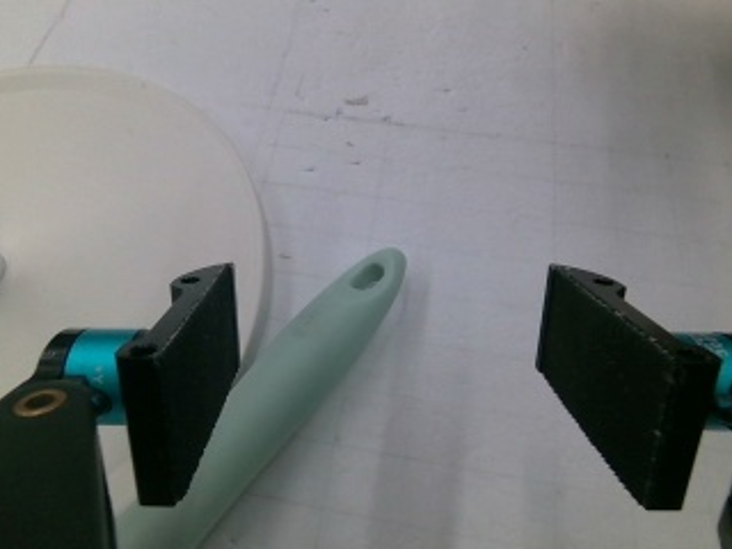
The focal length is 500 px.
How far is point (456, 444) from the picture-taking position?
0.165m

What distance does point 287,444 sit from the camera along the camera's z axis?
0.538 feet

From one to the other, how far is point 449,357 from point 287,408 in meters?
0.060

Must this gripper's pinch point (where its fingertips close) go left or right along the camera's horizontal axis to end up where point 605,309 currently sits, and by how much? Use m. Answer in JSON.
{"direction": "right", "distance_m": 0.037}

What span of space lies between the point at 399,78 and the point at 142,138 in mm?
118

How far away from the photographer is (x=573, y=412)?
0.320 feet

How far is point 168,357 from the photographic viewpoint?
0.235 feet

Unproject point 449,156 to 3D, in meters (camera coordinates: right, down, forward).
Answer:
(0.036, -0.051, 0.215)

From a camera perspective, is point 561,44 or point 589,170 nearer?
point 589,170

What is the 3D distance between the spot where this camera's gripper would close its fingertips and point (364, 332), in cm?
5.6

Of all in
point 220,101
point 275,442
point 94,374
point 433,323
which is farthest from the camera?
point 220,101

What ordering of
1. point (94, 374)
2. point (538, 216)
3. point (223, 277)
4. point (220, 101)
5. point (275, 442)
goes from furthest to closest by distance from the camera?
point (220, 101)
point (538, 216)
point (275, 442)
point (223, 277)
point (94, 374)

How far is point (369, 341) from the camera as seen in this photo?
0.179 m

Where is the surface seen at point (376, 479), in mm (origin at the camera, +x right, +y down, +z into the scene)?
(3, 66, 160)

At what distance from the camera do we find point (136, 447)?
71 mm

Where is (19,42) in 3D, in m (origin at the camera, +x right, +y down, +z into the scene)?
(-0.176, -0.118, 0.242)

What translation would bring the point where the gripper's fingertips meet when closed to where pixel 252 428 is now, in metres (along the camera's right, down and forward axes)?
(-0.038, 0.040, 0.036)

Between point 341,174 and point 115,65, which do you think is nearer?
point 341,174

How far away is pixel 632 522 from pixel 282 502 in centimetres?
10.9

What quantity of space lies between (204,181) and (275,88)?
0.217ft

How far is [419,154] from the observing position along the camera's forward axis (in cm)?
21.6

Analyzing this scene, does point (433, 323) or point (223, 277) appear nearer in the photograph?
point (223, 277)

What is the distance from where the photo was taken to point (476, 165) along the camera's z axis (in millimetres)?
213

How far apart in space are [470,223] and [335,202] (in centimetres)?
5.5

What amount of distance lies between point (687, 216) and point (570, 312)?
142 millimetres

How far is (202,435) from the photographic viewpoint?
84 mm

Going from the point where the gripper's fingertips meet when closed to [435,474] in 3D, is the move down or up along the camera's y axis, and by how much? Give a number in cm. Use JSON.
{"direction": "down", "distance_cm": 5.7}
